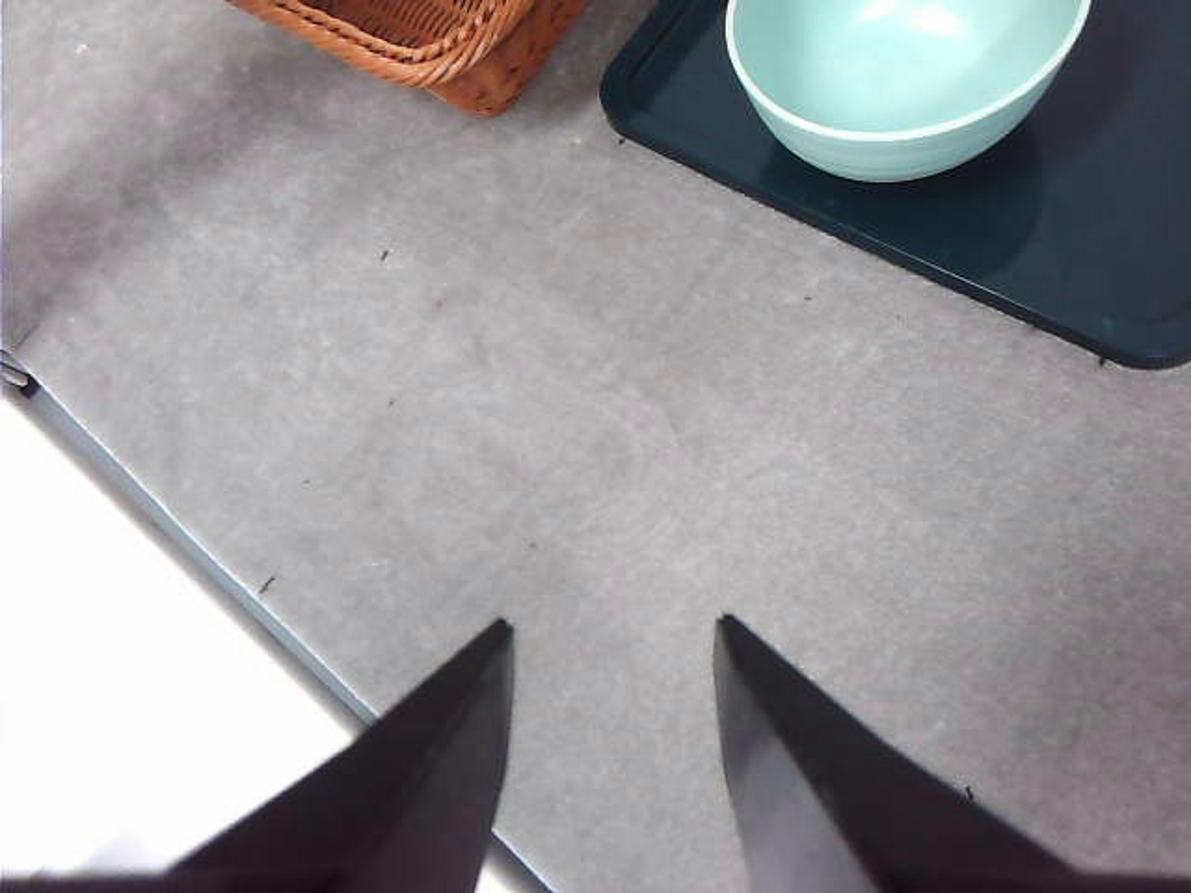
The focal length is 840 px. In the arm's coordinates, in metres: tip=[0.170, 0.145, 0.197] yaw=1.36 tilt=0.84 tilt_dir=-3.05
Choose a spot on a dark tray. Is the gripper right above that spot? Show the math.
Dark tray: at (1061, 227)
Going straight down, the gripper lands at: (779, 744)
Offset right in the image ≈ 0.115 m
Offset up in the image ≈ 0.173 m
Image right, in the arm's axes = (cos(yaw), sin(yaw)) = (cos(1.36), sin(1.36)) = (0.209, 0.978)
Image up, in the arm's axes = (-sin(yaw), cos(yaw)) = (-0.978, 0.209)
Move = offset right × image right + offset up × image up = 0.115 × (0.209, 0.978) + 0.173 × (-0.978, 0.209) = (-0.145, 0.149) m
Target = tip + move = (0.170, 0.145) + (-0.145, 0.149) = (0.025, 0.294) m
Length of the move = √((-0.145)² + 0.149²) = 0.208 m
Lined up (within 0.02 m)? 0.208 ≥ 0.02, so no
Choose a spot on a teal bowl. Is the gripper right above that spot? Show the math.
Teal bowl: at (883, 92)
Going straight down, the gripper lands at: (779, 744)
Offset right in the image ≈ 0.063 m
Offset up in the image ≈ 0.249 m
Image right, in the arm's axes = (cos(yaw), sin(yaw)) = (cos(1.36), sin(1.36)) = (0.209, 0.978)
Image up, in the arm's axes = (-sin(yaw), cos(yaw)) = (-0.978, 0.209)
Move = offset right × image right + offset up × image up = 0.063 × (0.209, 0.978) + 0.249 × (-0.978, 0.209) = (-0.230, 0.114) m
Target = tip + move = (0.170, 0.145) + (-0.230, 0.114) = (-0.060, 0.259) m
Length of the move = √((-0.230)² + 0.114²) = 0.257 m
Lined up (within 0.02 m)? 0.257 ≥ 0.02, so no
